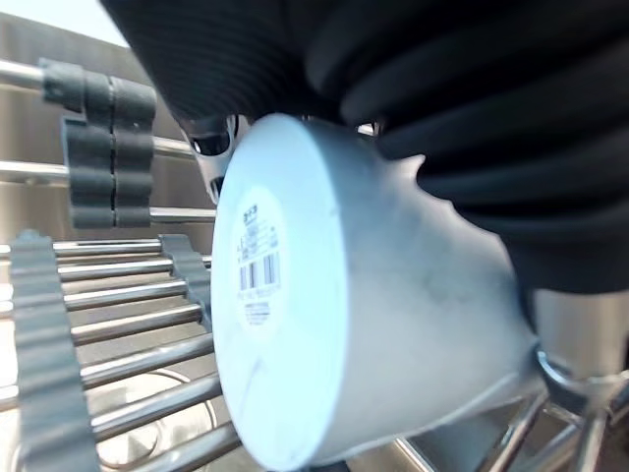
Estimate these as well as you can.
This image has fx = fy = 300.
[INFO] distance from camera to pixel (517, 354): 0.072 m
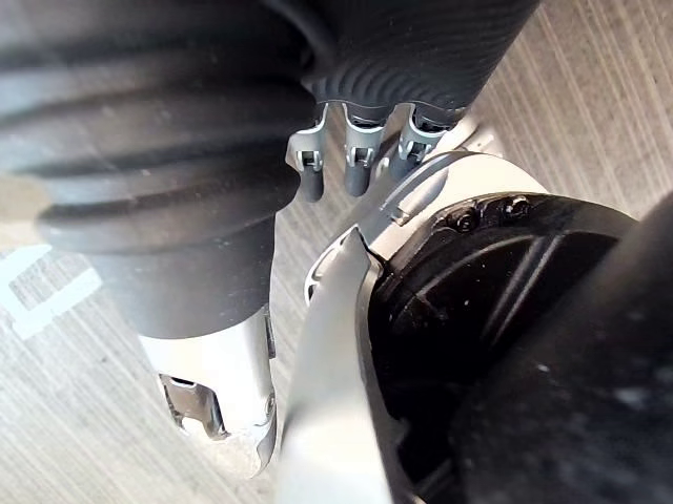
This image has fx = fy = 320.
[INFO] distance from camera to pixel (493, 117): 0.511 m
